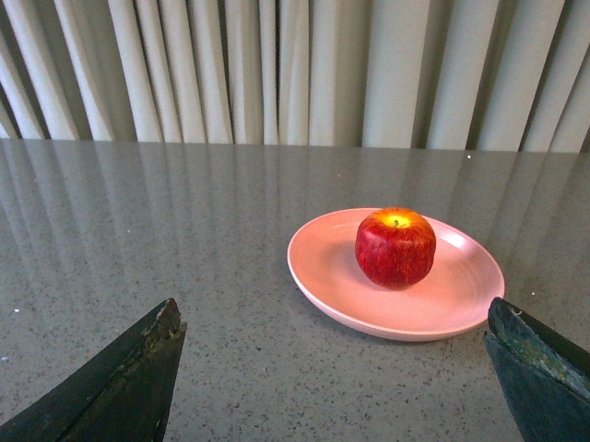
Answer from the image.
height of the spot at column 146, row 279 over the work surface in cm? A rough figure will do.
0
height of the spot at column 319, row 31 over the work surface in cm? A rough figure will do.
21
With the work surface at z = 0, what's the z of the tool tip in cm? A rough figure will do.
15
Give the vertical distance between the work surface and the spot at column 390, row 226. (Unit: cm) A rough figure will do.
7
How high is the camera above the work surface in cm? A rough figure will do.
22
